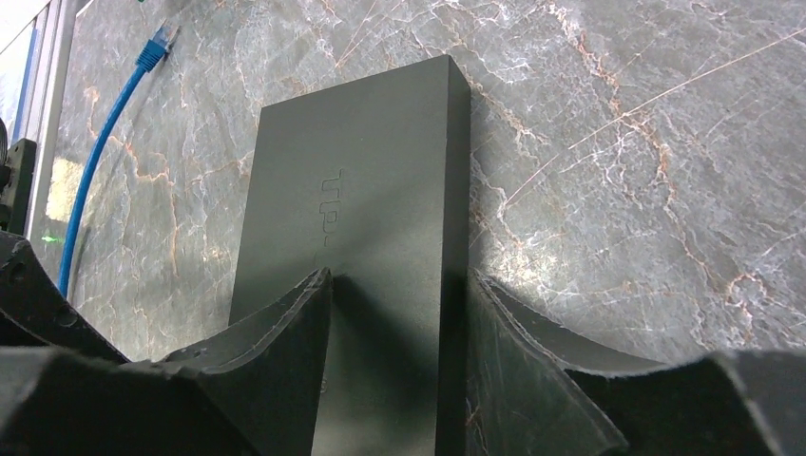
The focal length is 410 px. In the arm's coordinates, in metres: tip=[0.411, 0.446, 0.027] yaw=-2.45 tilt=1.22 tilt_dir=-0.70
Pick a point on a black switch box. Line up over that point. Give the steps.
Black switch box: at (359, 199)
Spot straight below the gripper: (397, 276)
Error right in the picture ~ -0.012 m
Error up in the picture ~ 0.029 m
Picture right, in the arm's axes = (cos(yaw), sin(yaw)) = (cos(-2.45), sin(-2.45)) = (-0.770, -0.638)
Picture up, in the arm's axes = (-sin(yaw), cos(yaw)) = (0.638, -0.770)
Move = error right * picture right + error up * picture up = -0.012 * (-0.770, -0.638) + 0.029 * (0.638, -0.770) = (0.028, -0.015) m
Goal = tip + move = (0.411, 0.446) + (0.028, -0.015) = (0.439, 0.431) m
Length of the move = sqrt(0.028**2 + (-0.015)**2) = 0.032 m
Already lined up (within 0.02 m)? 0.032 >= 0.02, so no
